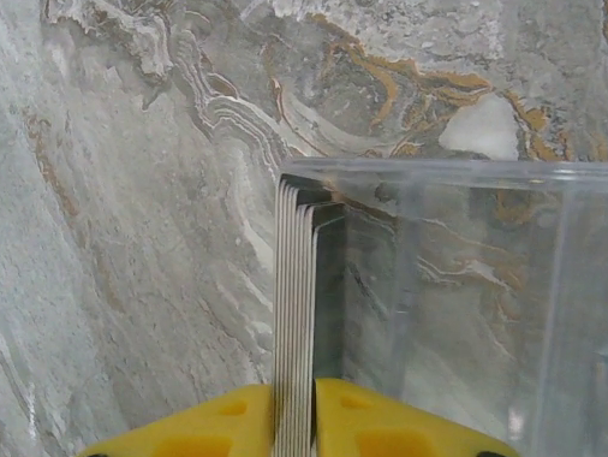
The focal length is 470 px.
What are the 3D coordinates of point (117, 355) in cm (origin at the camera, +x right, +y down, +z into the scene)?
(-8.4, 5.7, 20.8)

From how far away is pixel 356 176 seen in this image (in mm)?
145

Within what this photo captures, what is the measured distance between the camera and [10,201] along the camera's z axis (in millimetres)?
251

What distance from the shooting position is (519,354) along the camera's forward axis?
0.402 ft

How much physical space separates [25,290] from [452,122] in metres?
0.232

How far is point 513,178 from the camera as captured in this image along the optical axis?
121 mm

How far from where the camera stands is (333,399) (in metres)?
0.081

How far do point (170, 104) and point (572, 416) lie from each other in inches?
6.61

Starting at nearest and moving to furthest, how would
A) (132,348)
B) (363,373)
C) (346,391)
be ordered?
(346,391), (363,373), (132,348)

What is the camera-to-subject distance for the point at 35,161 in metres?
0.237

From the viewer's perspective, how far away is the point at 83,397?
0.224 m

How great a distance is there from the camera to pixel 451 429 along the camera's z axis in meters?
0.071

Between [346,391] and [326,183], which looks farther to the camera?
[326,183]

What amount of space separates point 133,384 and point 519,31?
194 millimetres

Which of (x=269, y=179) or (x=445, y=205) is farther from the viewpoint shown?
(x=269, y=179)

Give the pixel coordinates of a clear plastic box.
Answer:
(504,297)

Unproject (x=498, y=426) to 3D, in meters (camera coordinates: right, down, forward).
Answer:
(0.052, 0.053, 0.127)

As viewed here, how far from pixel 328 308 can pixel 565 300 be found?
6.2 cm
